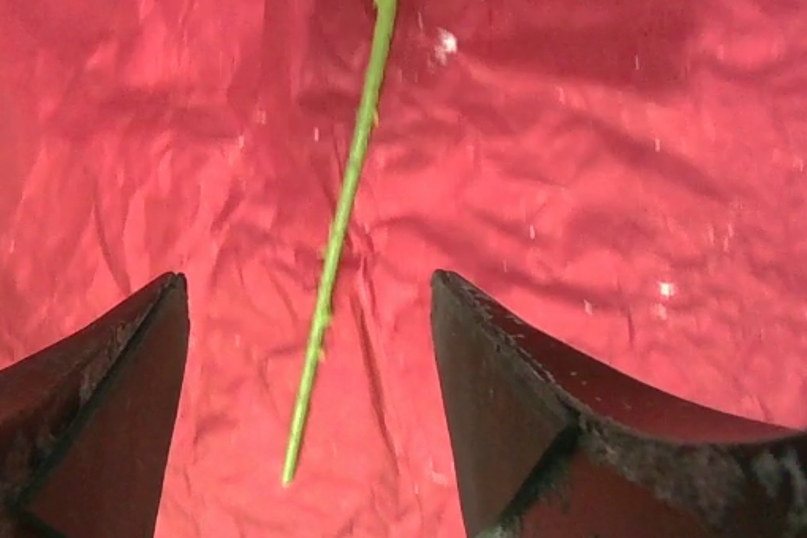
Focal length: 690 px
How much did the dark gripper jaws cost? The photo doesn't show the price of the jaws, so I can't tell.
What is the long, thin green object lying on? A shiny, wrinkled red sheet
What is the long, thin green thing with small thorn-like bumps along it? It is a plant stem that looks like a thorny flower stem.
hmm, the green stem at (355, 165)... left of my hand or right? right
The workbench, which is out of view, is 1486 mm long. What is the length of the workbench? 1486 mm
